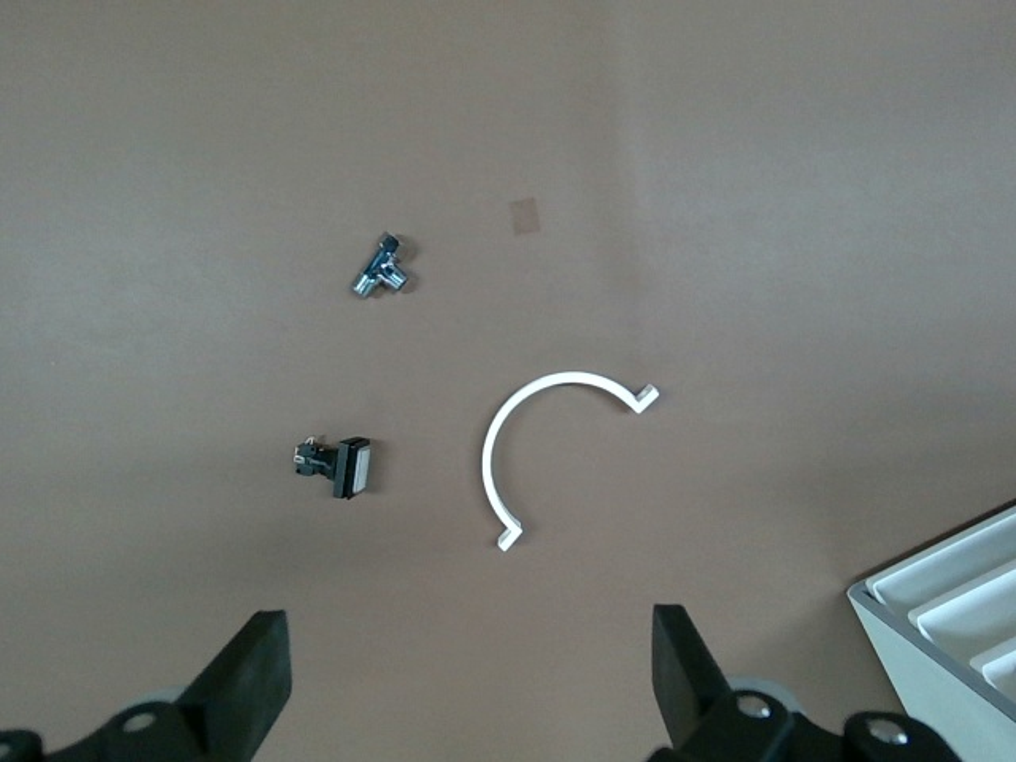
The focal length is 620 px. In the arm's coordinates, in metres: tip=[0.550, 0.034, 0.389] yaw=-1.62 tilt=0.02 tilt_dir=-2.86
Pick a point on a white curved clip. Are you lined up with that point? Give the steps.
White curved clip: pixel (573, 377)
Where the gripper would land: (498, 411)
Error right in the image: about 0.068 m
Error up in the image: about 0.028 m
Image right, in the arm's axes = (cos(yaw), sin(yaw)) = (cos(-1.62), sin(-1.62)) = (-0.049, -0.999)
Image up, in the arm's axes = (-sin(yaw), cos(yaw)) = (0.999, -0.049)
Move = error right * image right + error up * image up = 0.068 * (-0.049, -0.999) + 0.028 * (0.999, -0.049) = (0.025, -0.069) m
New position = tip + move = (0.550, 0.034) + (0.025, -0.069) = (0.575, -0.035) m
Length of the move = sqrt(0.025^2 + (-0.069)^2) = 0.073 m
Lined up (within 0.02 m)? 0.073 >= 0.02, so no
